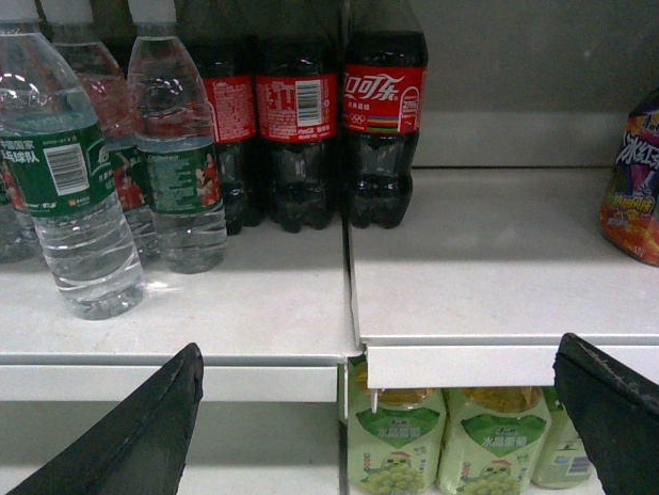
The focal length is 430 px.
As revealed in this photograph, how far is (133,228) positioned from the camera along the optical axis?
0.384m

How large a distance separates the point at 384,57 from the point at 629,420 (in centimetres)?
36.4

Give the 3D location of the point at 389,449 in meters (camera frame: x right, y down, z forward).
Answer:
(0.060, 0.200, 0.416)

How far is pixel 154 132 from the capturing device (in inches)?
13.12

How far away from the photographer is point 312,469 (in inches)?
19.12

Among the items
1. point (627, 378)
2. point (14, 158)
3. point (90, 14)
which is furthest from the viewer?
point (90, 14)

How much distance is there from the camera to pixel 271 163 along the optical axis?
1.414ft

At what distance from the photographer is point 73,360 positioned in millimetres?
307

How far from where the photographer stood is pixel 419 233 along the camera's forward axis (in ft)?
1.470

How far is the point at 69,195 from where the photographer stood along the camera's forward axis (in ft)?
0.934

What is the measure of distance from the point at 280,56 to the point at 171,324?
250 mm

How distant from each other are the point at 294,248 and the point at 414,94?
18.6 cm

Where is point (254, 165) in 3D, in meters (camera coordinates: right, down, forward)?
(-0.077, -0.083, 0.439)

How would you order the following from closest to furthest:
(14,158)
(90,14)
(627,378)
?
(627,378) → (14,158) → (90,14)

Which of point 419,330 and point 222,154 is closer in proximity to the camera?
point 419,330

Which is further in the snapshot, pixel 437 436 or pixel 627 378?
pixel 437 436

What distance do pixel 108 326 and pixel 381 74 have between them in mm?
310

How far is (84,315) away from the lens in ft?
1.101

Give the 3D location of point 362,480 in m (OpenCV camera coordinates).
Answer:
(0.034, 0.247, 0.444)

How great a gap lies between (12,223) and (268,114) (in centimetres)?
25.6

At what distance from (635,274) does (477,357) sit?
191 millimetres

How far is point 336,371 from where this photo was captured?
30.5 cm
